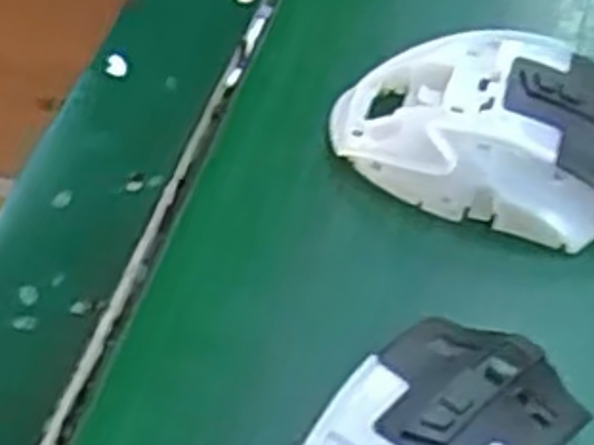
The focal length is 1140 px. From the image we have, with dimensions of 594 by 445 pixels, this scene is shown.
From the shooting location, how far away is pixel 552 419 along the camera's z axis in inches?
12.33

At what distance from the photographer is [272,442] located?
1.074 ft

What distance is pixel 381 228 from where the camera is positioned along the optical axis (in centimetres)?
38.5

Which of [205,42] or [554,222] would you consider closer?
[554,222]

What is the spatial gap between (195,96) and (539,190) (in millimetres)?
129

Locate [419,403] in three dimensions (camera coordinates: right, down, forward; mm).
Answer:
(32, 47, 298)

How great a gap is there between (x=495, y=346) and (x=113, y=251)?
12.6cm

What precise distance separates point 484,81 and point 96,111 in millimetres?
140

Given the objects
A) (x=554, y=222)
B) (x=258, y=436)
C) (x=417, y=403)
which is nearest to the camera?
(x=417, y=403)

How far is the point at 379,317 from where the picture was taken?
1.188 feet

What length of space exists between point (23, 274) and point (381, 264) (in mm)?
114

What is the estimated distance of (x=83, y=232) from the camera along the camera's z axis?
1.242 ft

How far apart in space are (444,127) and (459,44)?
3.4cm

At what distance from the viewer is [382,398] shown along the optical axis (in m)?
0.30

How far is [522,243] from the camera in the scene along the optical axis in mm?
376

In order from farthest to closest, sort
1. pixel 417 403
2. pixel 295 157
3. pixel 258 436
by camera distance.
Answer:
pixel 295 157
pixel 258 436
pixel 417 403

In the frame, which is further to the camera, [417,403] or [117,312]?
[117,312]

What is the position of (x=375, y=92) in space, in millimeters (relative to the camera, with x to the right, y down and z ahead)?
(28, -46, 401)

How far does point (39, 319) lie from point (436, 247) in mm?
128

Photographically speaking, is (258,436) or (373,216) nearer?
(258,436)

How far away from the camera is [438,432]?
0.29 meters

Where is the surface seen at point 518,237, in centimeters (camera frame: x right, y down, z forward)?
(7.3, 0.5, 37.6)

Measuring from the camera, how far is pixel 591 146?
1.203 feet
